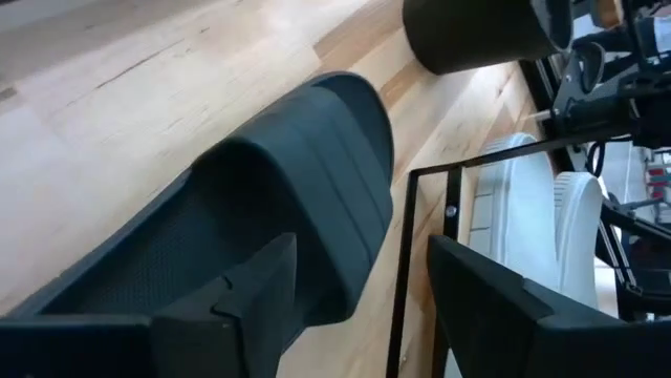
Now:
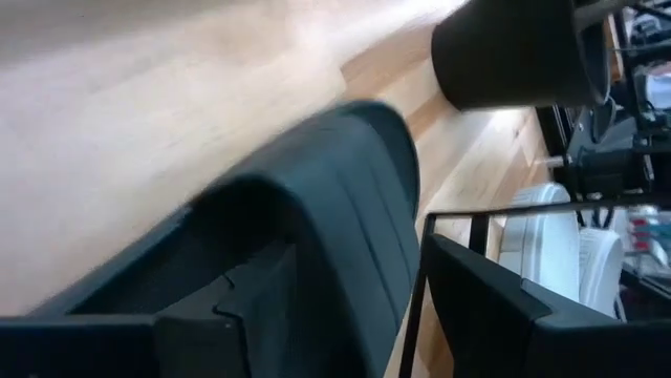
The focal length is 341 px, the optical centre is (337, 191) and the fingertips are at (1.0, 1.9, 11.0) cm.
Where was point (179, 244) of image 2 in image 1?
[183, 202]
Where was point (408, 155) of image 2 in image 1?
[380, 119]
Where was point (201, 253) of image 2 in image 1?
[204, 209]
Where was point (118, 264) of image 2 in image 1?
[128, 228]
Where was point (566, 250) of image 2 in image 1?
[538, 191]
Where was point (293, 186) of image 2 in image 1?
[273, 151]
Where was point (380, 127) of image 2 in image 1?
[347, 95]
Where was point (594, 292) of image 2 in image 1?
[570, 227]
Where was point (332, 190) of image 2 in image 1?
[306, 155]
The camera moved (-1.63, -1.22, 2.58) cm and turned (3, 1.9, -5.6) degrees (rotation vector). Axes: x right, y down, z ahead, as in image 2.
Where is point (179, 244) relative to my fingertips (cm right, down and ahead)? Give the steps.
Match in image 1: (183, 202)
Lens distortion: small
Without the rotation = (183, 202) rotated by (-3, -1.9, 5.6) degrees = (168, 204)
Parallax in y = 204 - 244 = -40 px
Pixels from centre = 204 - 191 = 13 px
Depth = (focal length · move down - pixels from centre · move ahead) / parallax = (341 · (-1.22) - 13 · 2.58) / (-40) = (-416.02 - 33.54) / (-40) = -449.56 / (-40) = 11.2 cm
Right of the camera = (x - centre x) · depth / focal length = (179 - 337) · 11.2 / 341 = -5.2 cm
Down from the camera = (y - centre y) · depth / focal length = (244 - 191) · 11.2 / 341 = 1.7 cm
Offset = (right, down, depth) - fingertips = (-5.2, 1.7, 11.2) - (1.0, 1.9, 11.0) = (-6.2, -0.2, 0.2) cm
Between the fingers? no
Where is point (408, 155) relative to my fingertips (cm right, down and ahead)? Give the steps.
Match in image 1: (380, 119)
Lens distortion: small
Without the rotation = (380, 119) rotated by (-3, -1.9, 5.6) degrees = (374, 142)
Parallax in x = 374 - 408 = -34 px
Pixels from centre = 374 - 337 = 37 px
Depth = (focal length · move right - pixels from centre · move ahead) / parallax = (341 · (-1.63) - 37 · 2.58) / (-34) = (-555.83 - 95.46) / (-34) = -651.29 / (-34) = 19.2 cm
Right of the camera = (x - centre x) · depth / focal length = (408 - 337) · 19.2 / 341 = 4.0 cm
Down from the camera = (y - centre y) · depth / focal length = (155 - 191) · 19.2 / 341 = -2.0 cm
Offset = (right, down, depth) - fingertips = (4.0, -2.0, 19.2) - (1.0, 1.9, 11.0) = (3.0, -3.9, 8.2) cm
Between the fingers? no
